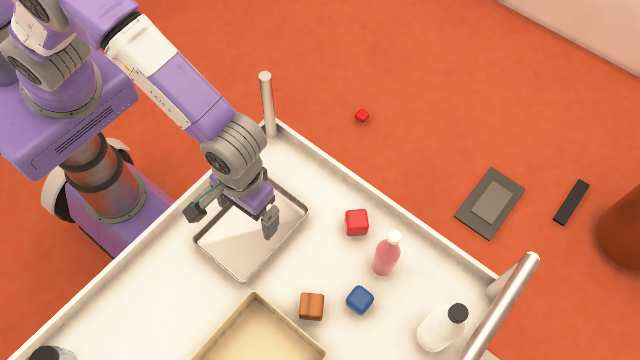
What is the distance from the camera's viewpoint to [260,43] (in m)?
2.457

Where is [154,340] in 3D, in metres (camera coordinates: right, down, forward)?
(-0.341, 0.330, 1.033)

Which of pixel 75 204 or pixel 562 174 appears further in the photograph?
pixel 562 174

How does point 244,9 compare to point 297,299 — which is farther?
point 244,9

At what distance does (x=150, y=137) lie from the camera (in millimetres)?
2190

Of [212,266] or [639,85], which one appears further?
[639,85]

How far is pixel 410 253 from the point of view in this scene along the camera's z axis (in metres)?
1.134

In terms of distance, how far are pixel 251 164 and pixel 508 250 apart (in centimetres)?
154.1

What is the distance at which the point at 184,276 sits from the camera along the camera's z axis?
1.097 meters

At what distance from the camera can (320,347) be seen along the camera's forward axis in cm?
97.7

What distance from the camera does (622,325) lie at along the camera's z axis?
185.6 cm

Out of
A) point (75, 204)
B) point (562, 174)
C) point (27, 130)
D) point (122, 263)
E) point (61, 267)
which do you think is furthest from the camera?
point (562, 174)

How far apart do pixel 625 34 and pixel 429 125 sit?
1.009 meters

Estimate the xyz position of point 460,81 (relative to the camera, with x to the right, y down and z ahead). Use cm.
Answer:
(66.5, -46.6, 237.5)

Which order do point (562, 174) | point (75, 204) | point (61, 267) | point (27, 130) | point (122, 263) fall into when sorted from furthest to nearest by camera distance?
point (562, 174), point (61, 267), point (75, 204), point (122, 263), point (27, 130)

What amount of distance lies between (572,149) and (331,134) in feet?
3.492

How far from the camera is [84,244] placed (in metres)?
1.955

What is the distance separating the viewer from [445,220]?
2038 mm

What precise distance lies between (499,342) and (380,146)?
0.912 m

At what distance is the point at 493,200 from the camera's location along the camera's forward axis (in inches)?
81.21

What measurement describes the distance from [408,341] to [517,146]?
1439 mm

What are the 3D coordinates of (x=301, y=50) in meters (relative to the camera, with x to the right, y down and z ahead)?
(-0.090, -0.631, 2.442)

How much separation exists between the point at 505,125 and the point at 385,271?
1.447m
